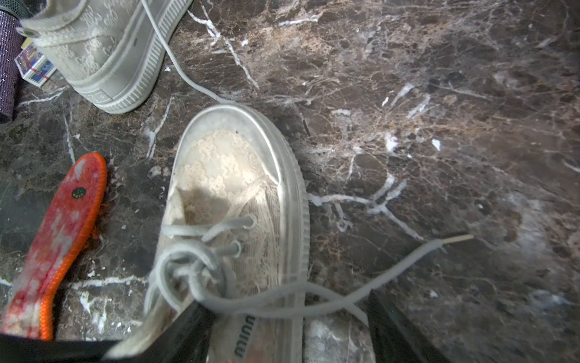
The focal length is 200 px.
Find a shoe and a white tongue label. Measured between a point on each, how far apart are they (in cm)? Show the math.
Shoe: at (97, 39), depth: about 19.1 cm
White tongue label: at (240, 344), depth: about 9.7 cm
Offset across the image: about 25.3 cm
Depth offset = 19.1 - 9.7 = 9.4 cm
Straight-line distance = sqrt(offset across the image^2 + depth offset^2) = sqrt(25.3^2 + 9.4^2) = 27.0 cm
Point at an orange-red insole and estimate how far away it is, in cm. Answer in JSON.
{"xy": [67, 224], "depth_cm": 20.4}
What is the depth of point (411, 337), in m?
0.067
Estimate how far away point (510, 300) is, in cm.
11.9
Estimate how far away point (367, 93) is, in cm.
17.3
